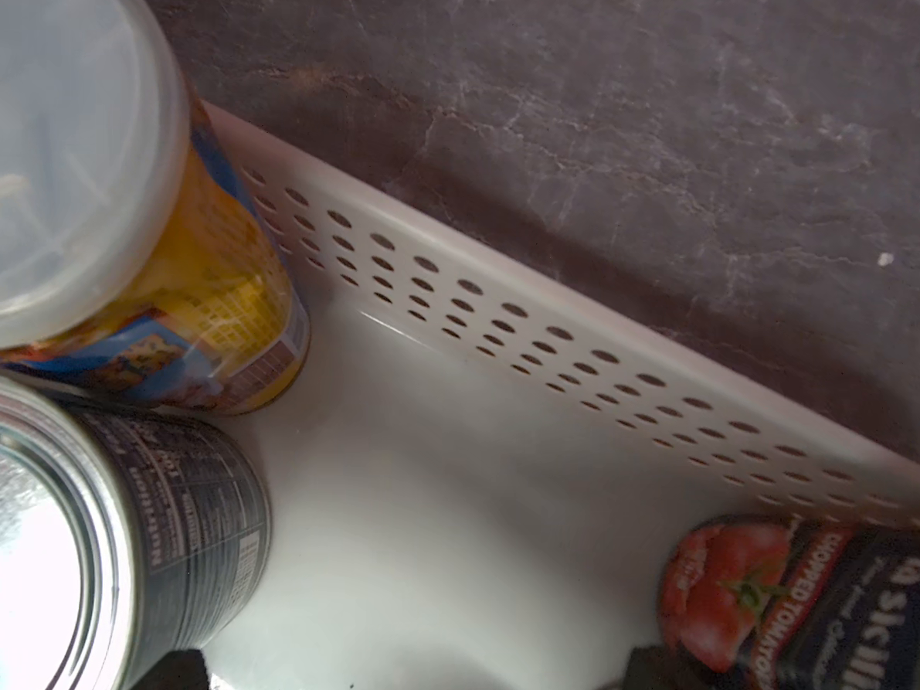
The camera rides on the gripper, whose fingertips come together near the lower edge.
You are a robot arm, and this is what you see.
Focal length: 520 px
(1) On which side, left or right, of the fingers is the dark tomato can at (880, 654)?
[A] right [B] left
Solution: A
(2) How far forward along the approach axis does the dark tomato can at (880, 654) sit relative to the gripper's fingertips?
Solution: 0.015m.
